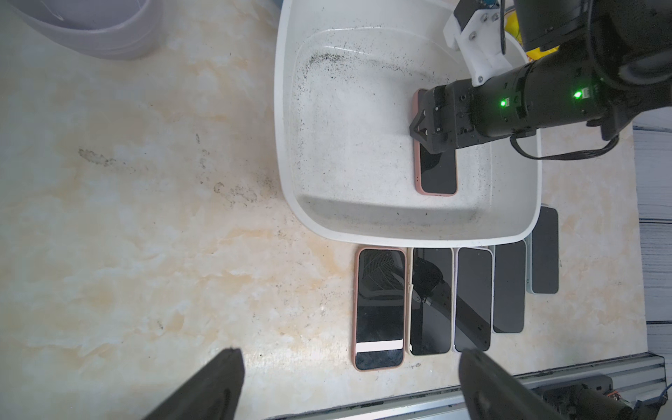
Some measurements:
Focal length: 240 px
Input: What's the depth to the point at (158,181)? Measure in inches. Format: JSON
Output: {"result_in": 9.8}
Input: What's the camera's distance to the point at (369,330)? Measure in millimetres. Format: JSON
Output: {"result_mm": 307}
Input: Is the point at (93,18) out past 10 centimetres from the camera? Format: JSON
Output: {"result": true}
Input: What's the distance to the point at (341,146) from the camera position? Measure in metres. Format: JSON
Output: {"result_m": 0.314}
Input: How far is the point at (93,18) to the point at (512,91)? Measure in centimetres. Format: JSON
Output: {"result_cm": 40.9}
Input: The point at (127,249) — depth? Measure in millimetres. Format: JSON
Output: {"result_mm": 236}
